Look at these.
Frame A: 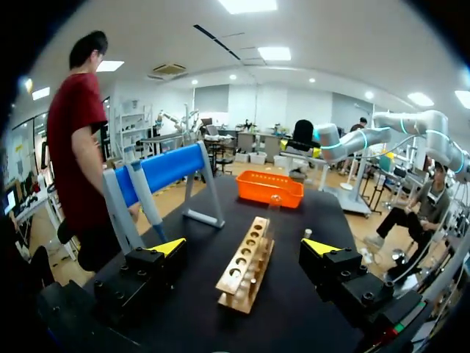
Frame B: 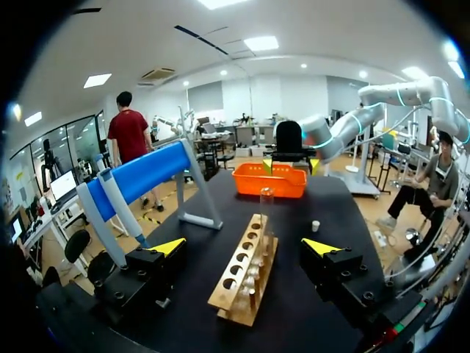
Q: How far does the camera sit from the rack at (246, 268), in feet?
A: 0.8 feet
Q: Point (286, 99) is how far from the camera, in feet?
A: 14.6 feet
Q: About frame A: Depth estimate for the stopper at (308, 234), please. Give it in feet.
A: 1.5 feet
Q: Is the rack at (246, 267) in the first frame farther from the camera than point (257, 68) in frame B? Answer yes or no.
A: no
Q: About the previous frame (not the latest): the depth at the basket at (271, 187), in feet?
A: 2.0 feet
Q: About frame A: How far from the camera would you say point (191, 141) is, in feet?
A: 9.3 feet
